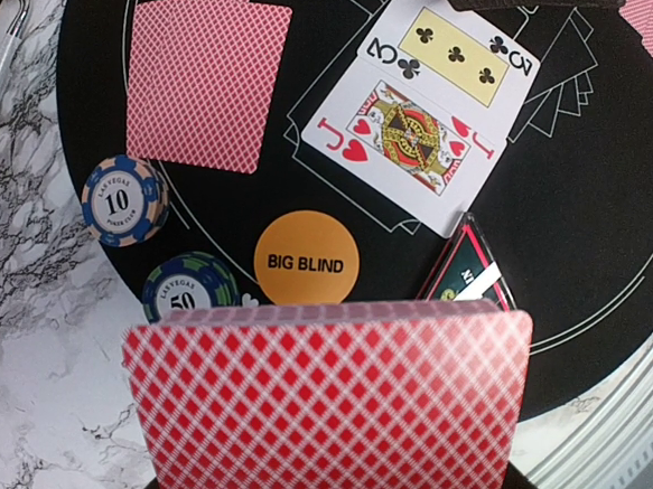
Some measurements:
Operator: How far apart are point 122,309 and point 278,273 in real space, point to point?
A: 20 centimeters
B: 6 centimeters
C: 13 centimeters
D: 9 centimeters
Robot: D
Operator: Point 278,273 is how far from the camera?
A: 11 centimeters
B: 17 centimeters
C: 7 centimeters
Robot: B
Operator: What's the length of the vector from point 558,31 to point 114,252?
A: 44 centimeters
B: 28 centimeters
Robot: B
